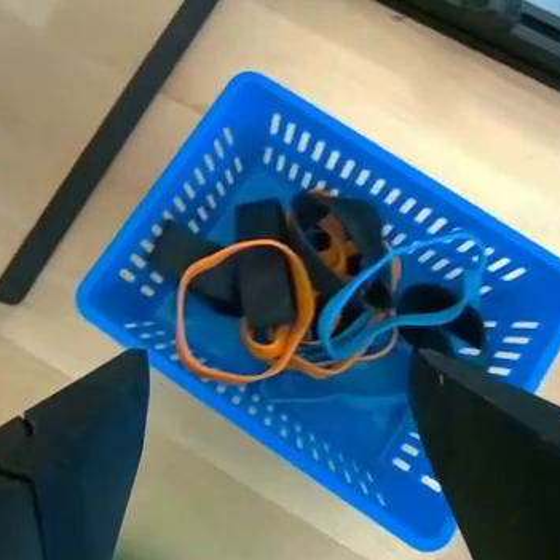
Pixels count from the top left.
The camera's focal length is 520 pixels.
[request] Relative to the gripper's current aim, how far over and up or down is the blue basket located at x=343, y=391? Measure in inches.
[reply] right: 1.4, down: 2.6
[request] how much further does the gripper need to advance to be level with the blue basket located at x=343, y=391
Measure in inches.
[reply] 3.8
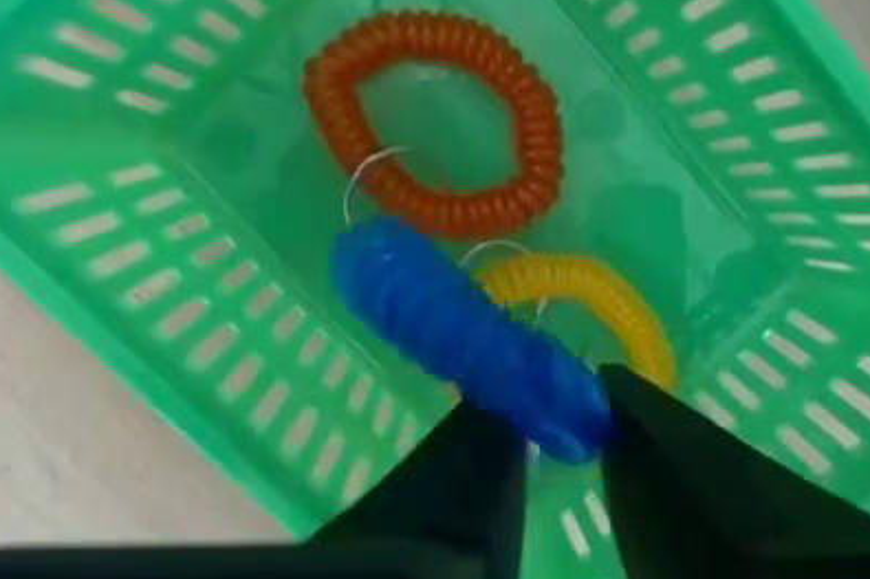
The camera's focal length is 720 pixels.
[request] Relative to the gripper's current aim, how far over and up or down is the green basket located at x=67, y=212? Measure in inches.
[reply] left: 3.2, up: 1.0
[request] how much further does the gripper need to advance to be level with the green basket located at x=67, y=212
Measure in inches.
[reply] 0.6
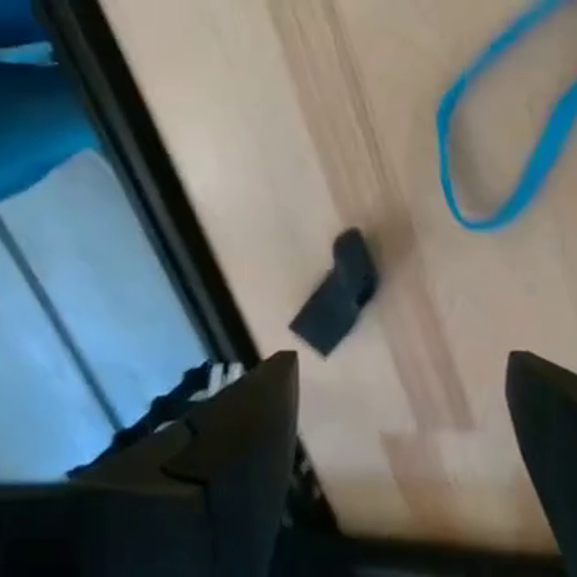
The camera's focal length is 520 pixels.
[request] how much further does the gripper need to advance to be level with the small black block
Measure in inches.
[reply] 3.4
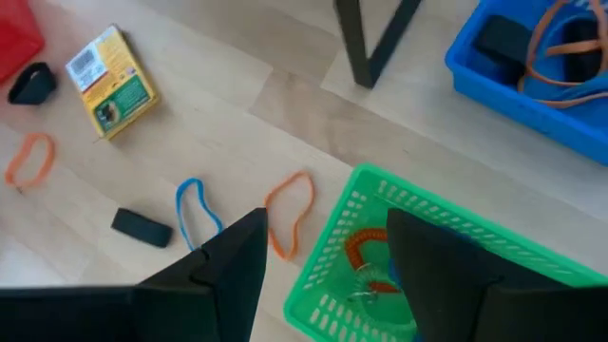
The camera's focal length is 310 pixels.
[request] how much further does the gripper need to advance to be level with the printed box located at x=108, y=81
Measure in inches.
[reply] 8.8
